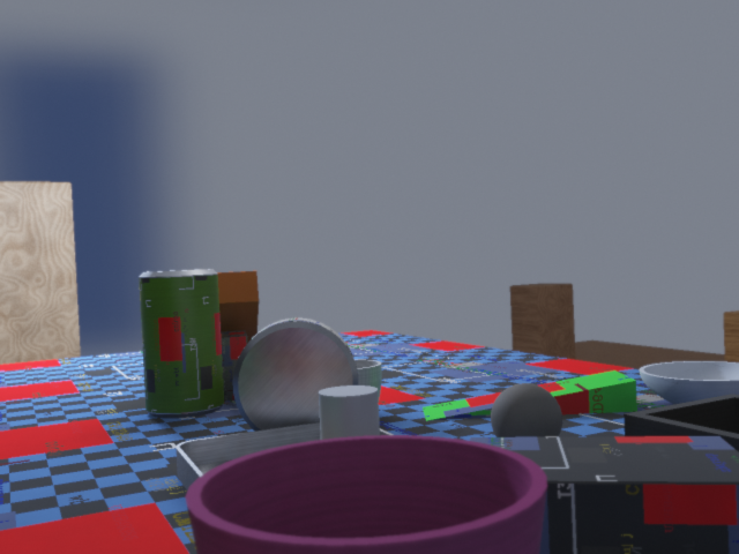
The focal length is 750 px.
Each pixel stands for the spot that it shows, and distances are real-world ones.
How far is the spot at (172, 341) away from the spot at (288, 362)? around 155 mm
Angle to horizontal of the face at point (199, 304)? around 90 degrees
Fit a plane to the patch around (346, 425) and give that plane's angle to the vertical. around 0 degrees
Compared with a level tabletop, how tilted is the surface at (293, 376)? around 90 degrees
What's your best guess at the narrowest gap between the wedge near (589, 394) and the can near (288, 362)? around 67 mm
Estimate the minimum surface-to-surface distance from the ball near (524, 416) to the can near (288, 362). around 94 mm
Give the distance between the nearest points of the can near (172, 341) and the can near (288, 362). around 100 mm
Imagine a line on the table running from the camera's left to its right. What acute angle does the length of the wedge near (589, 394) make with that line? around 1 degree
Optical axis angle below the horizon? around 1 degree
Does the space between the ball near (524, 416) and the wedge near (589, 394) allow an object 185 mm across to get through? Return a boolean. false
